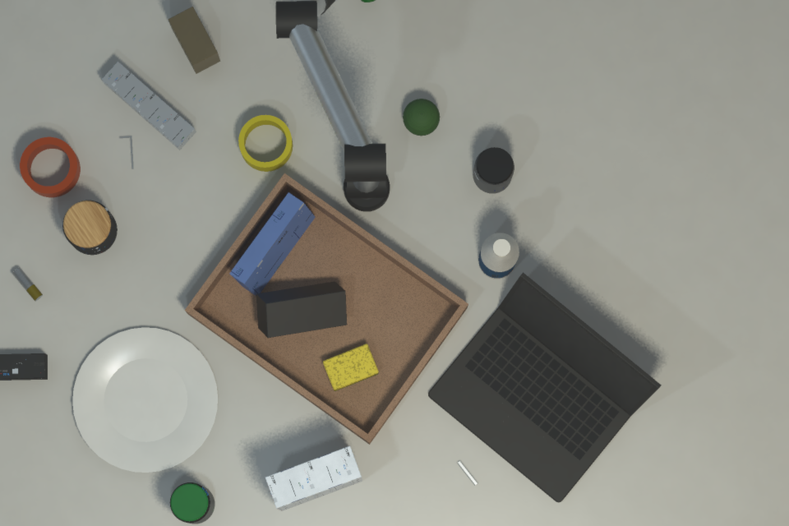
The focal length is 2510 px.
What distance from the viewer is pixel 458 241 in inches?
177.68

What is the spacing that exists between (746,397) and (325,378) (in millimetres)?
753

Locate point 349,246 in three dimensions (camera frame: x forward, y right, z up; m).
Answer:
(4.508, -0.080, 0.030)

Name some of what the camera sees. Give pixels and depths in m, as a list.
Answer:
- sponge (350, 367): 4.445 m
- battery (27, 283): 4.482 m

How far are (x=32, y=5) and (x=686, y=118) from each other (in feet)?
3.95

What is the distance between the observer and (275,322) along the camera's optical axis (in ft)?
14.41

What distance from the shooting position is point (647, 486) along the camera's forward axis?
446.3cm

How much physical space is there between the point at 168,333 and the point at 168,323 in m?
0.02

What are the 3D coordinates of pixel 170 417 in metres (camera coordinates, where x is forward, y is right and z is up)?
(4.469, -0.398, -0.274)

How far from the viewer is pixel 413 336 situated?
4489 millimetres

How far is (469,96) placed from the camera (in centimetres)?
454.4

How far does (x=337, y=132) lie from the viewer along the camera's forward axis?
4.18 meters

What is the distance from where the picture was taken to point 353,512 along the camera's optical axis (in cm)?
445.5

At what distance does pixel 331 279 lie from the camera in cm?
450.1

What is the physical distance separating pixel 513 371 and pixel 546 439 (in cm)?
13.3
